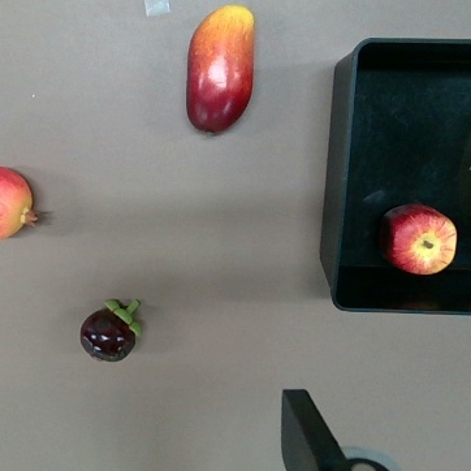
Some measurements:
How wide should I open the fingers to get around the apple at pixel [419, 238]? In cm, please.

About 6.8 cm across.

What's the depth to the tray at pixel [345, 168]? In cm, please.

About 45.3 cm.

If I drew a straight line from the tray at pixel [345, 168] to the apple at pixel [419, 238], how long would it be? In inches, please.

Around 4.3 in.

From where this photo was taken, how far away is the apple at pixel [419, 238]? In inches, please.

Close to 19.1 in.

